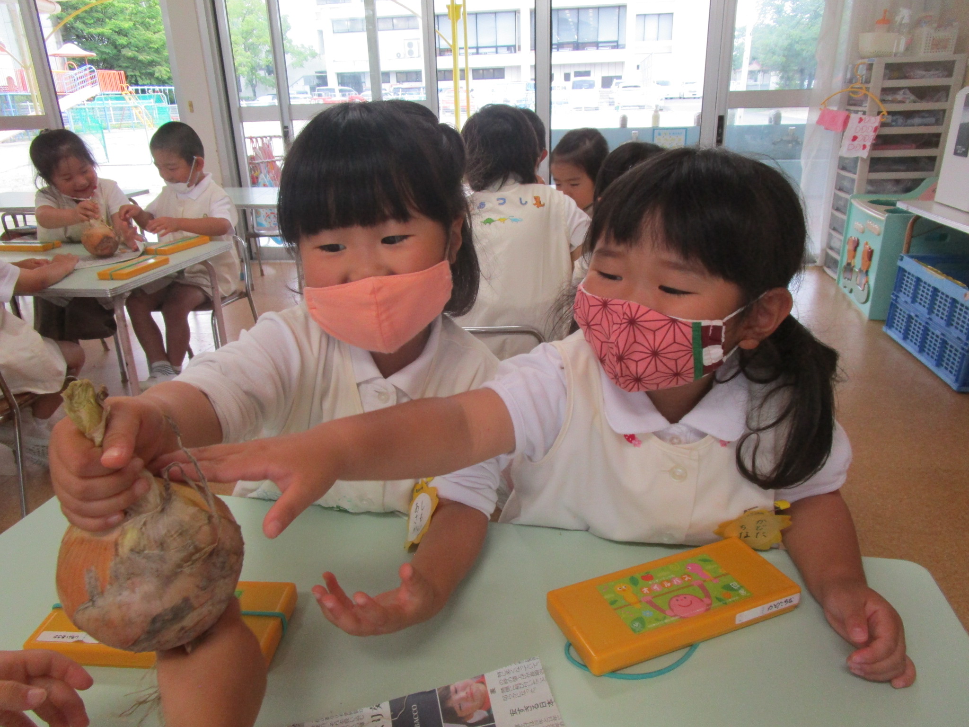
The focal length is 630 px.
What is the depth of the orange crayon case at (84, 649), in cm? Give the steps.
Opposite edges: (32, 632), (287, 623)
True span ≈ 29.4 cm
Span in the image = √((287 − 32)² + (632 − 623)²) = 255 px
Distance = focal length × true span ÷ span in the image = 630 × 29.4 ÷ 255 = 72.6 cm
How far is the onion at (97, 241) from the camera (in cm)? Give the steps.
Opposite edges: (81, 242), (119, 242)
True span ≈ 15.6 cm
Span in the image = 119 − 81 = 38 px
Distance = focal length × true span ÷ span in the image = 630 × 15.6 ÷ 38 = 258.6 cm
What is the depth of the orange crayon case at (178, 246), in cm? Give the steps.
Opposite edges: (146, 253), (209, 237)
True span ≈ 28.7 cm
Span in the image = √((209 − 146)² + (253 − 237)²) = 65 px
Distance = focal length × true span ÷ span in the image = 630 × 28.7 ÷ 65 = 278.2 cm
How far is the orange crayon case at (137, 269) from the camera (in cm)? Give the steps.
Opposite edges: (99, 279), (168, 257)
True span ≈ 27.0 cm
Span in the image = √((168 − 99)² + (279 − 257)²) = 72 px
Distance = focal length × true span ÷ span in the image = 630 × 27.0 ÷ 72 = 236.2 cm
